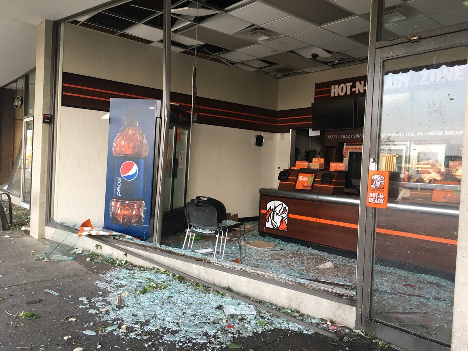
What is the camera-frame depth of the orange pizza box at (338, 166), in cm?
557.0
